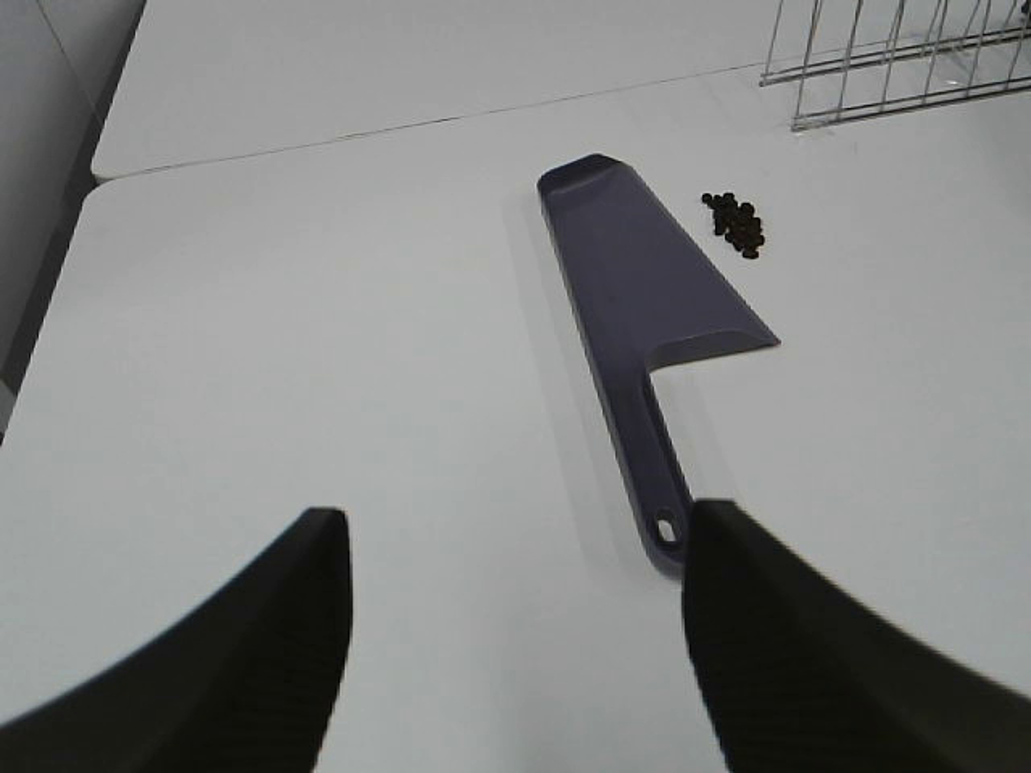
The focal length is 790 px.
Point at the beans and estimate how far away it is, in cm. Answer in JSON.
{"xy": [737, 221], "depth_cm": 56.3}
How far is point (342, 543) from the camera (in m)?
0.115
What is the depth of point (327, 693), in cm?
10.8
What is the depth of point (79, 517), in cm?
44.4
